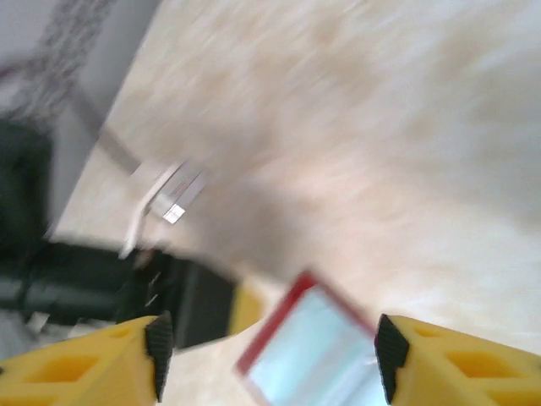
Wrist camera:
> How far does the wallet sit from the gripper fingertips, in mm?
170
